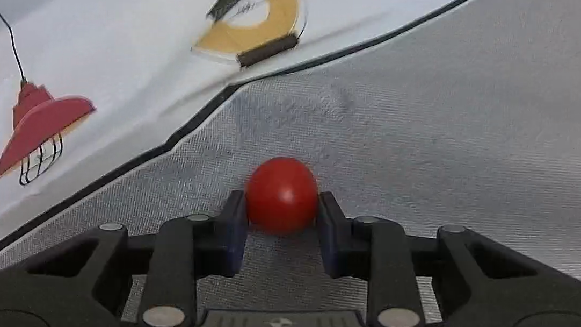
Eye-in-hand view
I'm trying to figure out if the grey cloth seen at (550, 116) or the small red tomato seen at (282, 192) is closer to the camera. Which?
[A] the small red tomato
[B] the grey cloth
[A]
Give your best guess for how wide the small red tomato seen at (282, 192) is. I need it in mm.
26 millimetres.
